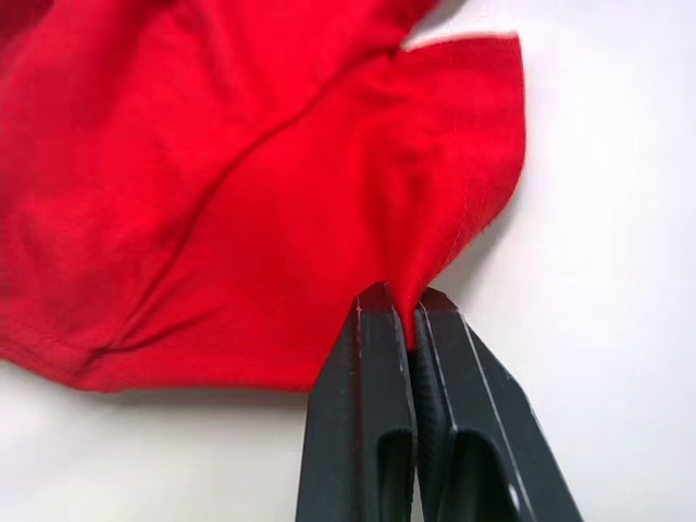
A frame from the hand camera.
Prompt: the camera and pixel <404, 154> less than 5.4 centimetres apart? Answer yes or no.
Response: no

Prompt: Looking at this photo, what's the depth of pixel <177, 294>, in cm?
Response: Roughly 11.8 centimetres from the viewpoint.

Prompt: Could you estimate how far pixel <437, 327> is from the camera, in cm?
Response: It's 7.2 centimetres away.

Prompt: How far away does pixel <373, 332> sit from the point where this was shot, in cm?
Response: Looks like 6.9 centimetres.

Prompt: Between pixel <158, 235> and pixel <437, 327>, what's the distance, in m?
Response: The distance is about 0.092 metres.

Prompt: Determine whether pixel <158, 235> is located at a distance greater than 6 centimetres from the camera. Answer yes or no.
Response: yes

